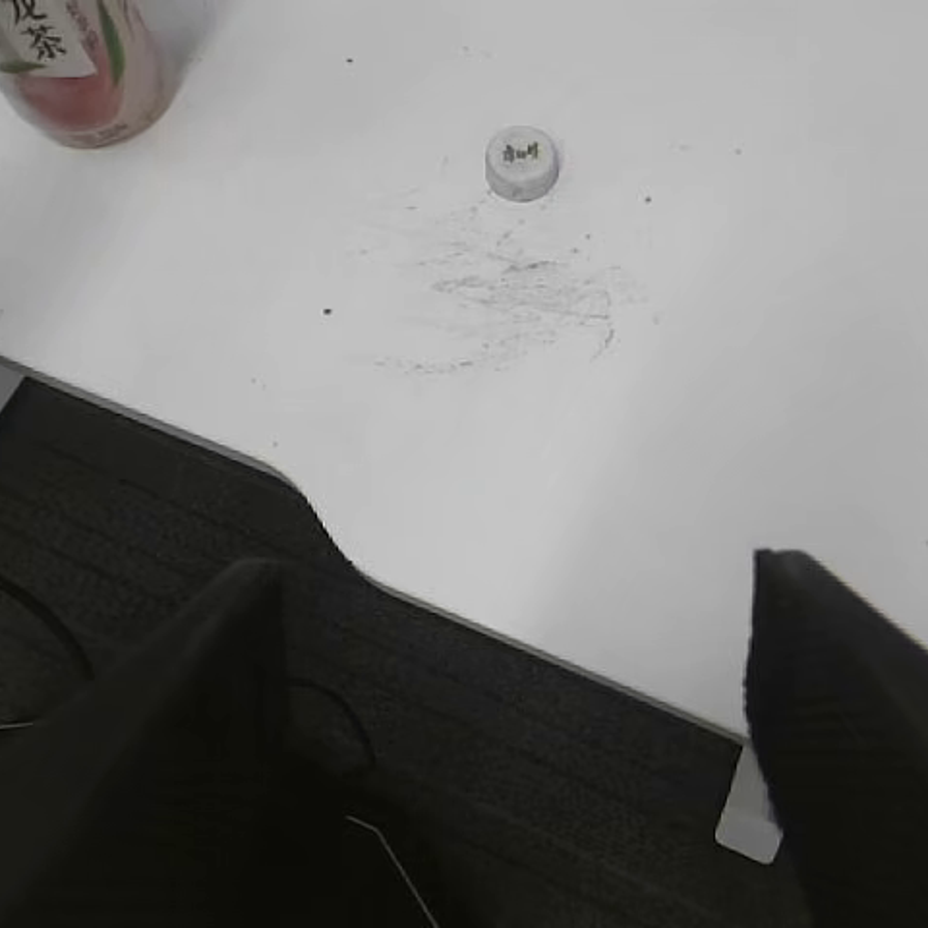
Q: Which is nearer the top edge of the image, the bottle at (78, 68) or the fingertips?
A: The bottle at (78, 68)
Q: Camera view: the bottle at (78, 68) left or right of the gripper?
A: left
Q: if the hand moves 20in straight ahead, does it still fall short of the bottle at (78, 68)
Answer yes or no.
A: No
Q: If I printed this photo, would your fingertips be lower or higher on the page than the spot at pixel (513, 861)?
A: Higher
